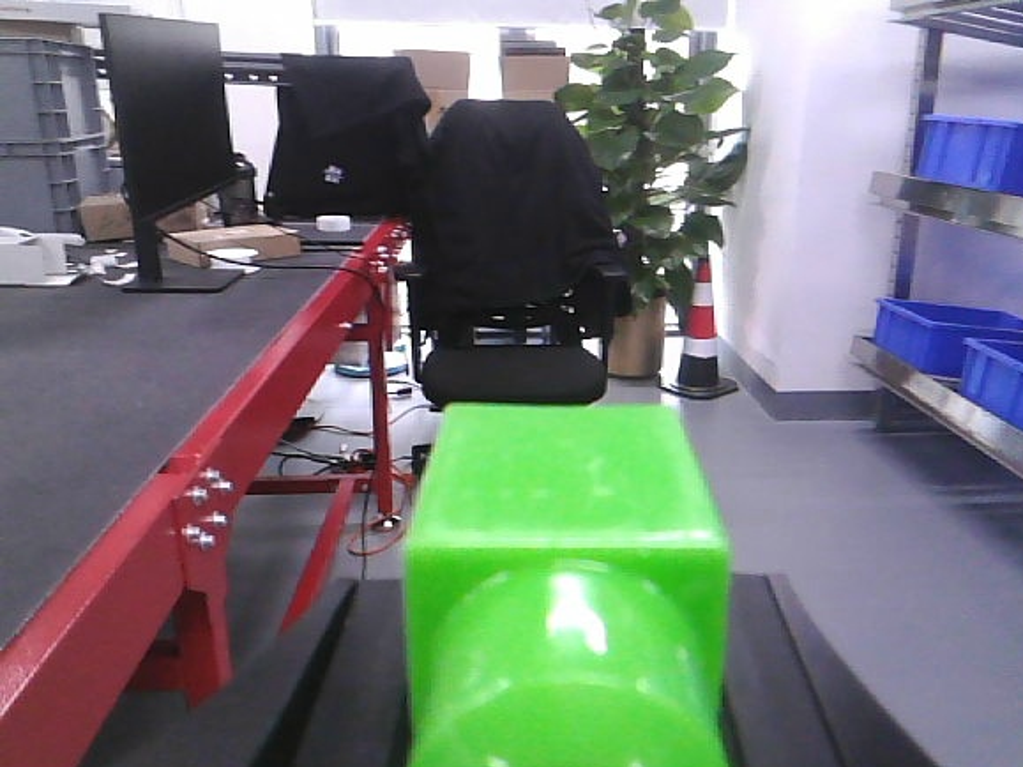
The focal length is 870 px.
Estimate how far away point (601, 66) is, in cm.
340.1
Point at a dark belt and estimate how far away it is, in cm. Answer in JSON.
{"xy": [124, 407], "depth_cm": 103.3}
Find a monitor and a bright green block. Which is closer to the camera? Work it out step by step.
Monitor: pixel (168, 144), depth ~ 163.8 cm
Bright green block: pixel (566, 513), depth ~ 9.2 cm
Comparison: 9.2 < 163.8
Closer: bright green block
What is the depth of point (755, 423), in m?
3.195
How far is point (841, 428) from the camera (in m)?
3.150
